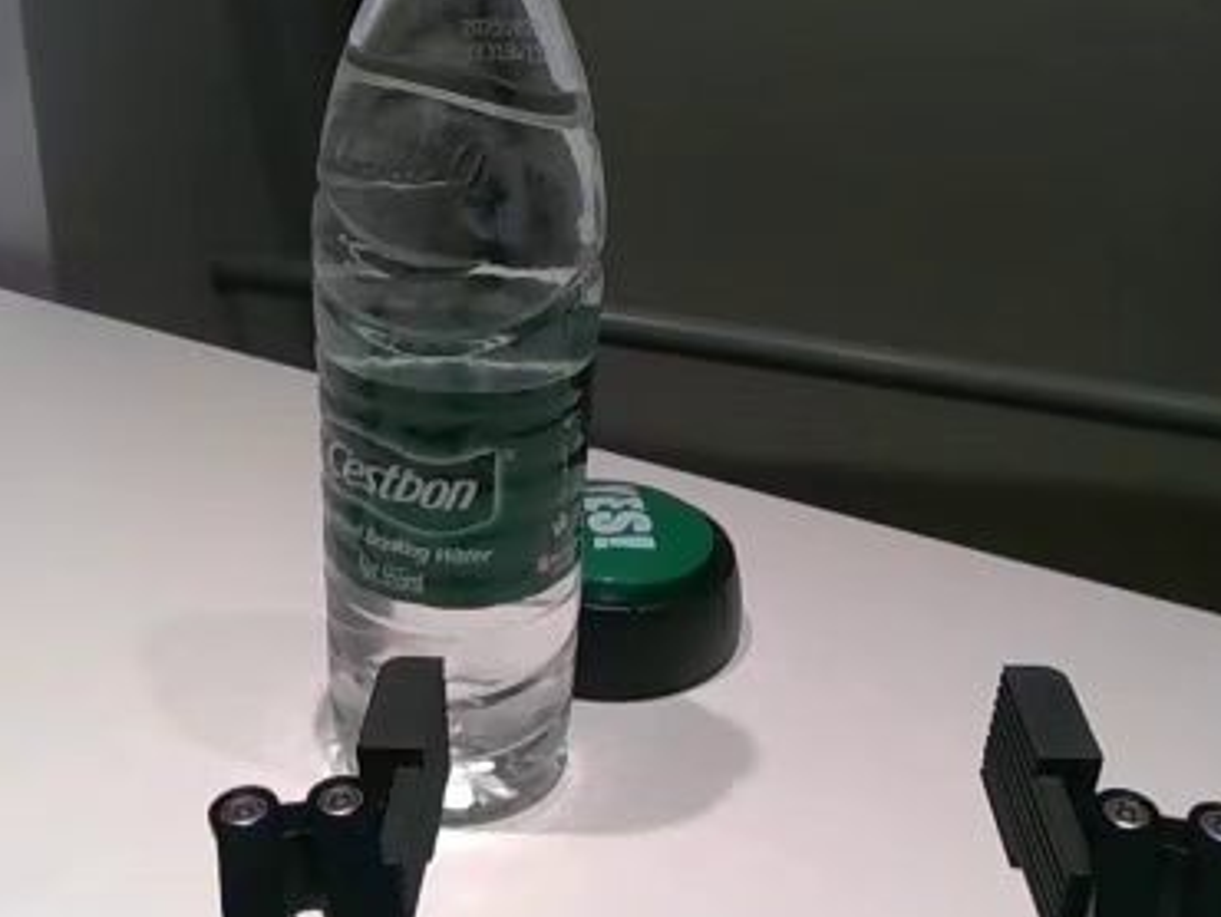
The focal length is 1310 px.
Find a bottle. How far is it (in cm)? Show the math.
Position in the image: (463, 179)
Endpoints: (315, 308), (598, 308)
Span in the image = 598 − 315 = 283 px
True span ≈ 5.7 cm
Distance from the camera = focal length × true span / span in the image = 1310 × 5.7 / 283 = 26.4 cm
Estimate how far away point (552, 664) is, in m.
0.31
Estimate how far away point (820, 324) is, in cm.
92.5
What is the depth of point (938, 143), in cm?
84.4
